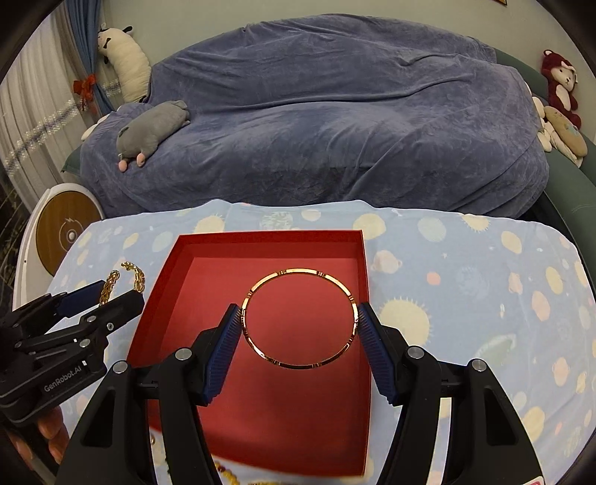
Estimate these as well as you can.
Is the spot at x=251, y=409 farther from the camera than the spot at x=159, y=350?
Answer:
nope
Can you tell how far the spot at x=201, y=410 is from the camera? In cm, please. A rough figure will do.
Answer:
18 centimeters
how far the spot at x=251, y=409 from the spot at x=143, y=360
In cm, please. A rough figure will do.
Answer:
14 centimeters
